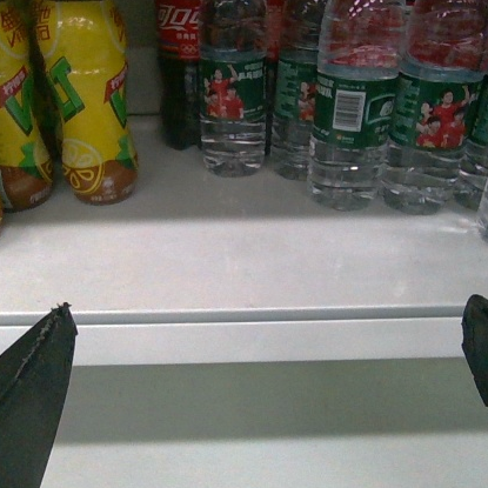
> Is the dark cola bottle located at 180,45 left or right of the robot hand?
left
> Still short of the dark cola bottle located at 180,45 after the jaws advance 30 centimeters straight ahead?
yep
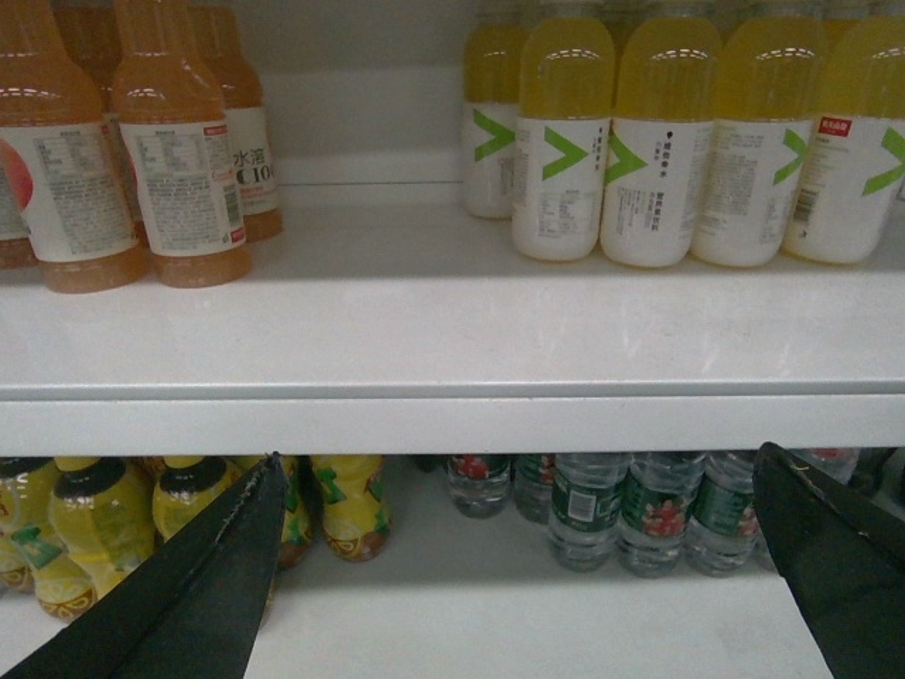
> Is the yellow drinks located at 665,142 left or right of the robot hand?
right
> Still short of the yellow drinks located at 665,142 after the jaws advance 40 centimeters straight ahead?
nope
